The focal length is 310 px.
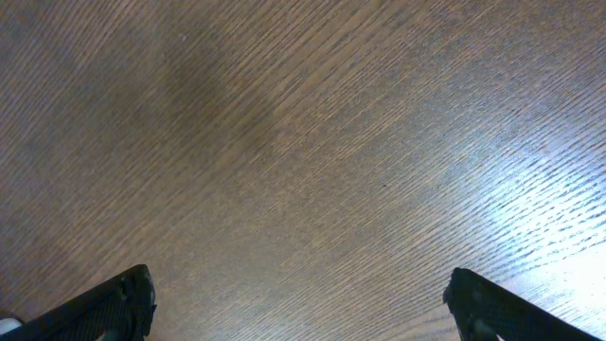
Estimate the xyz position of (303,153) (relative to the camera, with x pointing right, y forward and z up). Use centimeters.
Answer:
(0.2, 18.0, 0.9)

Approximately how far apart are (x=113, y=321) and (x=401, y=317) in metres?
0.179

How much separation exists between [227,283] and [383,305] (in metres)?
0.105

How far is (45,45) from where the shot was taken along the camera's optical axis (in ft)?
0.584

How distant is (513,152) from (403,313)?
120 mm

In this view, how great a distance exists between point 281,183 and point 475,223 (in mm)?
118

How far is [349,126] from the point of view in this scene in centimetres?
17.4

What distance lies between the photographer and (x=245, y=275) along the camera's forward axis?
0.204 metres

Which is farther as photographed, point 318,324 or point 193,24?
point 318,324

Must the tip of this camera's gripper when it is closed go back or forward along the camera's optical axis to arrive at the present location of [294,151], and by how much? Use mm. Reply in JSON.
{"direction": "forward", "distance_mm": 85}

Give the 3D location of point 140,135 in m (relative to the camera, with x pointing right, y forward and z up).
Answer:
(-0.097, 0.186, 0.020)

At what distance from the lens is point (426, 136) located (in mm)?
171

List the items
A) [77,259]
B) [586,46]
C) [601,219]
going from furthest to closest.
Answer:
[77,259] → [601,219] → [586,46]

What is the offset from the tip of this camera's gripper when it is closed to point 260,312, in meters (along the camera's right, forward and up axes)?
(-0.027, 0.116, -0.063)

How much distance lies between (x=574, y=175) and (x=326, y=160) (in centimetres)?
13.8

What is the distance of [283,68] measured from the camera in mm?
169

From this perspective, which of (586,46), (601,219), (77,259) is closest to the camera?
(586,46)

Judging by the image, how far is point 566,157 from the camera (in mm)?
167

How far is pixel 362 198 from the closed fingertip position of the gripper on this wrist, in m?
0.098

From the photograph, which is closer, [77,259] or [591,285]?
[591,285]

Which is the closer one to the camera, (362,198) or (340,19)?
(340,19)

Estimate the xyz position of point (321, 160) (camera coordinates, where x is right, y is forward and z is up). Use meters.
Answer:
(0.012, 0.180, 0.005)

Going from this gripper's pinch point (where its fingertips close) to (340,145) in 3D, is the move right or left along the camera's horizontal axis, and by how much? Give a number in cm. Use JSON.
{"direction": "right", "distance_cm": 2.3}

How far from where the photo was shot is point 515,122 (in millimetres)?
165

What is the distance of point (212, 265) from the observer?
205 mm

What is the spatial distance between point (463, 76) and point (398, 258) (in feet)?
0.366

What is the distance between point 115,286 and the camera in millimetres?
76
